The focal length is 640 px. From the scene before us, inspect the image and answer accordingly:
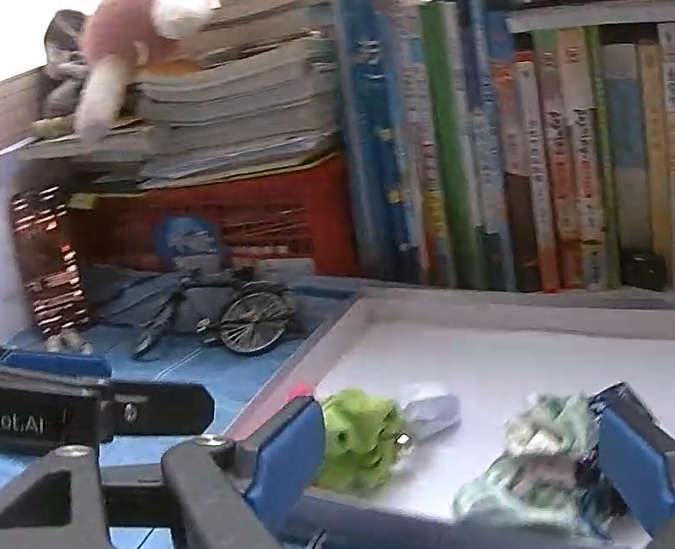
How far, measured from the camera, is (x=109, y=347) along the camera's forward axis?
63.0cm

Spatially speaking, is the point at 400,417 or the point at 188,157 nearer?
the point at 400,417

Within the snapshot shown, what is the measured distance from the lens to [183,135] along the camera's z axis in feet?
1.927

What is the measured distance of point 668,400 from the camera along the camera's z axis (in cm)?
36.9

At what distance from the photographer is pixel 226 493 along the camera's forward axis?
80 mm

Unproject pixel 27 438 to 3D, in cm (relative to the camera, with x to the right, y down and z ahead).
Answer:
(-8.8, 4.5, 16.0)

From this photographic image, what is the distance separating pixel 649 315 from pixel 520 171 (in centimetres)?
16.5

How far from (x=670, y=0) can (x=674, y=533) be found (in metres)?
0.451

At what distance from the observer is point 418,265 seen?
22.33 inches

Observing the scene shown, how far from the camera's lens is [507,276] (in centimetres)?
56.5

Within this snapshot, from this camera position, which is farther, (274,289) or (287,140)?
(274,289)

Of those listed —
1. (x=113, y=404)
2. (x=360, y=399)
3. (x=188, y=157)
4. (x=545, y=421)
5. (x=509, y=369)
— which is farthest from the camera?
(x=188, y=157)

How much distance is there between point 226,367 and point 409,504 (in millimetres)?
240

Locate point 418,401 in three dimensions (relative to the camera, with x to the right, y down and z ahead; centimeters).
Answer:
(5.0, 8.0, 39.6)

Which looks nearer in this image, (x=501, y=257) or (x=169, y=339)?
(x=501, y=257)

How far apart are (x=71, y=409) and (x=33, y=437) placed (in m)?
0.014

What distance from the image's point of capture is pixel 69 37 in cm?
72.0

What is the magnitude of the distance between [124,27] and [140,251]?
0.817 ft

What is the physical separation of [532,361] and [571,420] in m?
0.168

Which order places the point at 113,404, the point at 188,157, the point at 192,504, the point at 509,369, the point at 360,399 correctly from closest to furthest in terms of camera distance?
the point at 192,504 → the point at 113,404 → the point at 360,399 → the point at 509,369 → the point at 188,157

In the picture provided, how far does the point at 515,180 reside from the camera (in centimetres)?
52.2

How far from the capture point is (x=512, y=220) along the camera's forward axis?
1.770 ft

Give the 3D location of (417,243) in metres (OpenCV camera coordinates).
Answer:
(0.070, -0.027, 0.559)
